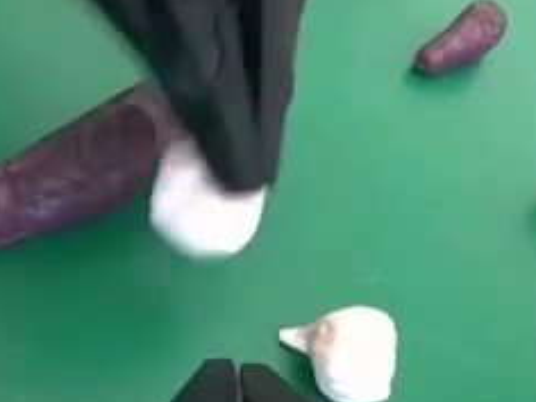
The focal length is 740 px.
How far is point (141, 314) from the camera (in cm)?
26.5
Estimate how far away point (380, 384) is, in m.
0.253
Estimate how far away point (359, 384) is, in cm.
24.9
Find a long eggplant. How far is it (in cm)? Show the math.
Location: (37, 182)
Edge pixels: (23, 151), (67, 230)
Apparent size = sqrt((67 - 23)^2 + (230 - 151)^2) = 90 px
Actual size ≈ 3.2 cm
Distance from the camera = focal length * actual size / apparent size = 740 * 3.2 / 90 = 26.3 cm
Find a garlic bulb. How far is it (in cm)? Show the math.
Location: (205, 216)
Edge pixels: (158, 177), (252, 237)
Apparent size = sqrt((252 - 158)^2 + (237 - 177)^2) = 112 px
Actual size ≈ 3.4 cm
Distance from the camera = focal length * actual size / apparent size = 740 * 3.4 / 112 = 22.5 cm
